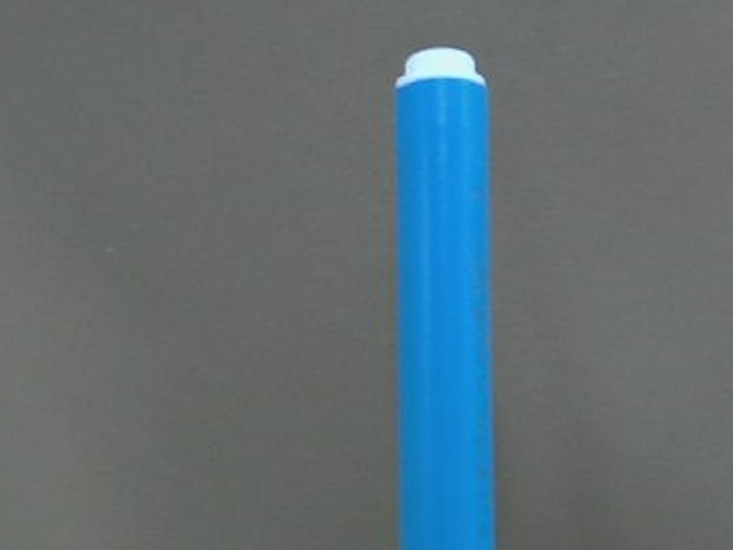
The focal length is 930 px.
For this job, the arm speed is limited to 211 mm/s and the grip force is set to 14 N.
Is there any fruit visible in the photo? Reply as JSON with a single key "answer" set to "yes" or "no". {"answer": "no"}
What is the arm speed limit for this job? The arm speed limit is 211 mm/s.
Quick one: the blue pen at pixel 448,397 or the point at 238,480, which is farther out from the camera? the point at 238,480
Find the depth of the point at 220,498. roughly 265 millimeters
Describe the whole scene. A blue cylinder with a white end, which looks like a pen or marker, stands upright in the view and runs off the bottom edge. Behind it is a plain grey surface with nothing else clearly visible.
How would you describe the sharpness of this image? Soft and slightly blurry.
